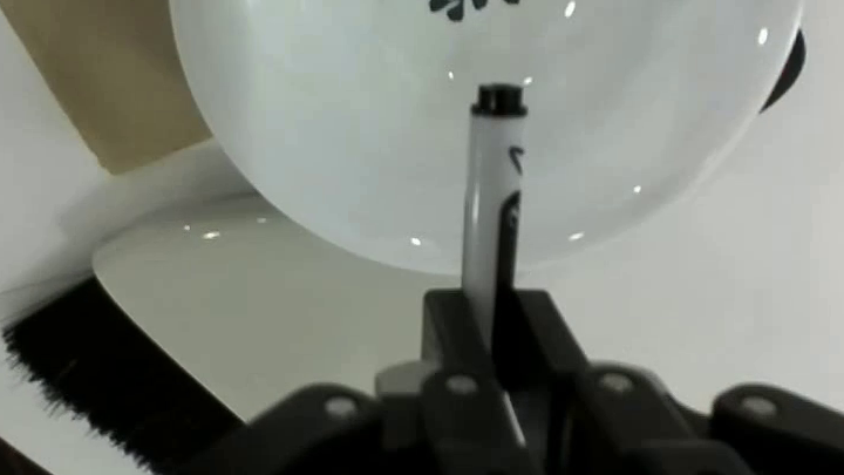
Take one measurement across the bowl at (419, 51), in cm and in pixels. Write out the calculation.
Actual size ≈ 14.5 cm
Edges: (178, 51), (788, 51)
Size in the image = 788 − 178 = 610 px
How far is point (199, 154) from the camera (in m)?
0.291
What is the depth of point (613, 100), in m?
0.240
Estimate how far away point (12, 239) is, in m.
0.315
